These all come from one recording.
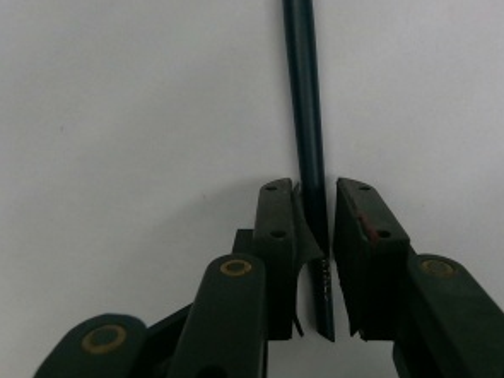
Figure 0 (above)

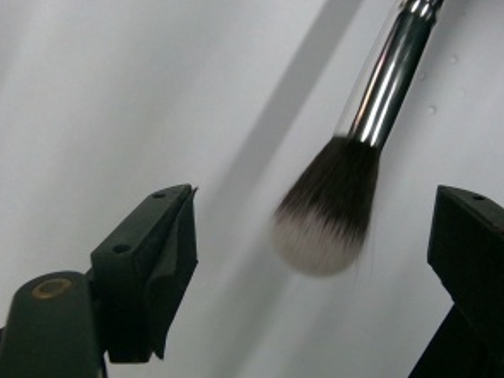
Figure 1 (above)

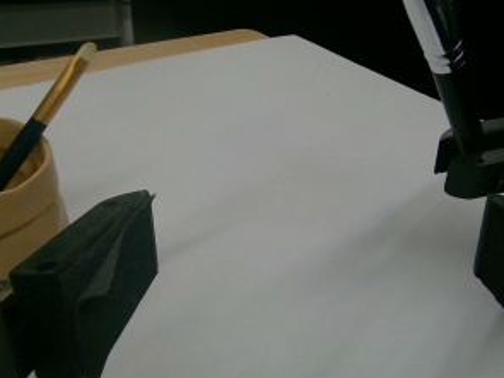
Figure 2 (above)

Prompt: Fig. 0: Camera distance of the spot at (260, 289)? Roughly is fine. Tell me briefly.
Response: Estimated at 6 centimeters.

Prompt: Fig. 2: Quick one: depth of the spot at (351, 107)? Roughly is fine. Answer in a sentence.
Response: That's 42 centimeters.

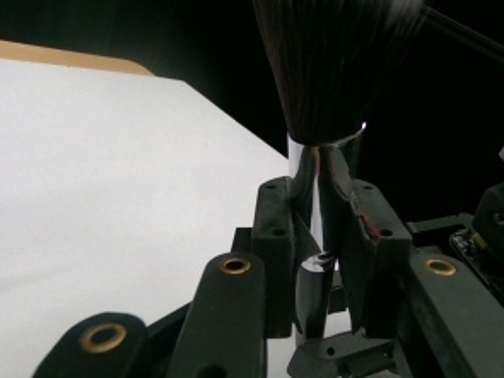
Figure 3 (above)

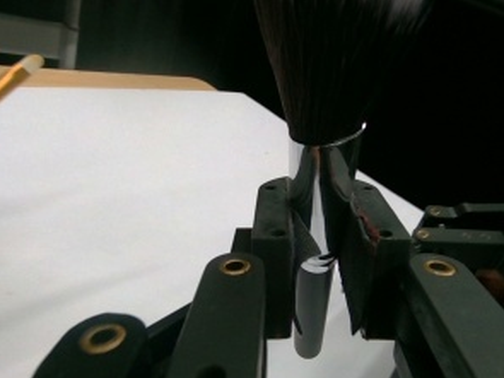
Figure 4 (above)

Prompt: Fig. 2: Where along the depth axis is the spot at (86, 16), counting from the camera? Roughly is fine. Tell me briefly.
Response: Maybe 159 centimeters.

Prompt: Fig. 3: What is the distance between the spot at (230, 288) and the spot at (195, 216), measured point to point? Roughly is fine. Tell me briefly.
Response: approx 25 centimeters

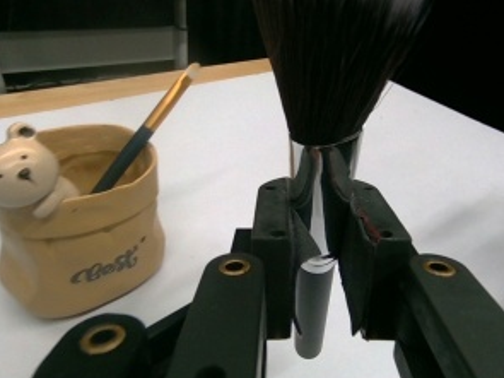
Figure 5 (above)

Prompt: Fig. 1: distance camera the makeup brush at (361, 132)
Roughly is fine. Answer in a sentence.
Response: Its depth is about 15 centimeters.

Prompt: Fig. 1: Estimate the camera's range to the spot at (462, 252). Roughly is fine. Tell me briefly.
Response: Around 8 centimeters.

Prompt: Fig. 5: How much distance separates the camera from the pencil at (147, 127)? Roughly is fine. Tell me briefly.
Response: 20 centimeters from the camera.

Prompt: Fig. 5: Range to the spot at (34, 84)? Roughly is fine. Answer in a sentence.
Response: It's about 165 centimeters away.

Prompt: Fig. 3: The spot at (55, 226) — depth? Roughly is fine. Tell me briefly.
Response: About 24 centimeters from the camera.

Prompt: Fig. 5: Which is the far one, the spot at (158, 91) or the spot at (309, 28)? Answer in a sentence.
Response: My answer is the spot at (158, 91).

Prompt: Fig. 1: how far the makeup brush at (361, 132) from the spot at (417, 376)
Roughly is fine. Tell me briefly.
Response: Around 12 centimeters, point to point.

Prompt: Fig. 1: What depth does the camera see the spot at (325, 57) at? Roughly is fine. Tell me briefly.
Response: 15 centimeters, roughly.

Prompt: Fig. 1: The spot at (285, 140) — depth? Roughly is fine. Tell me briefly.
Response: Around 16 centimeters.

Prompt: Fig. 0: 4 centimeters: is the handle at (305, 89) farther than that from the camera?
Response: yes

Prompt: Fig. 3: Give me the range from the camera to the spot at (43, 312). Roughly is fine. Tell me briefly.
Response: Somewhere near 19 centimeters.

